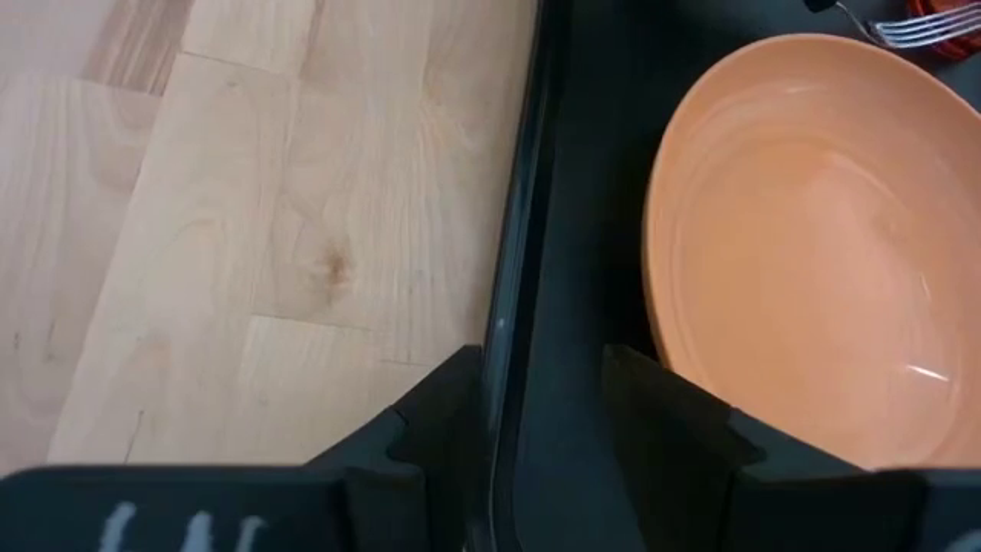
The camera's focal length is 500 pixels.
| the fork left/right of gripper | right |
| forward end effector travel left to the fork | 25.0 cm |
| tool-frame up/down offset to the fork | 9.3 cm up |
